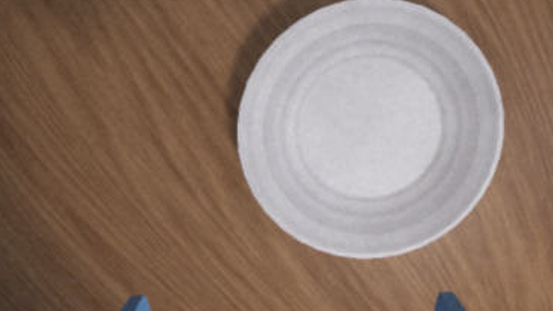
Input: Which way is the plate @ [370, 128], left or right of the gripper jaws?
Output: right
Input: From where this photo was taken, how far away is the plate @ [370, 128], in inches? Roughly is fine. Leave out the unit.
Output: 8
